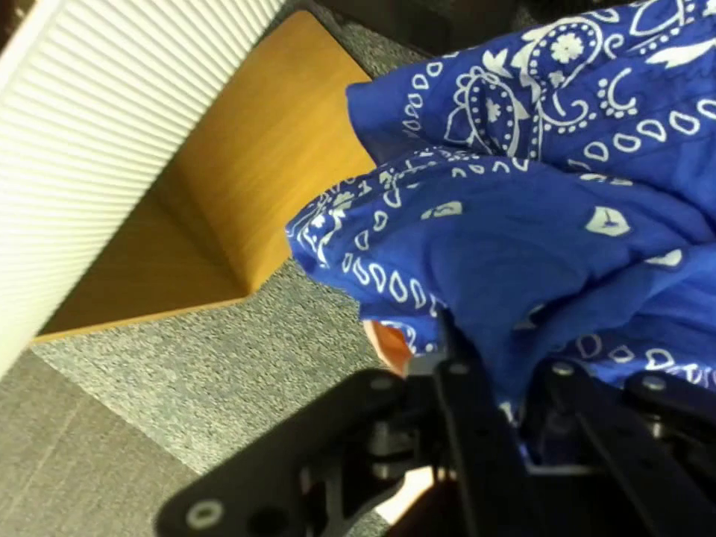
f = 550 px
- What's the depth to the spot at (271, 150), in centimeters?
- 100.8 centimeters
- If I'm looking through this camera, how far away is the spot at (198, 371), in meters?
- 1.054 meters
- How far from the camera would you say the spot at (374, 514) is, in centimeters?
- 102.1 centimeters
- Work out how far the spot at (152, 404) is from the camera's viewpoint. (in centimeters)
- 106.8 centimeters
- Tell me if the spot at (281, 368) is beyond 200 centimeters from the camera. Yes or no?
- No
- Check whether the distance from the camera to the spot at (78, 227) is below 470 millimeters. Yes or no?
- Yes
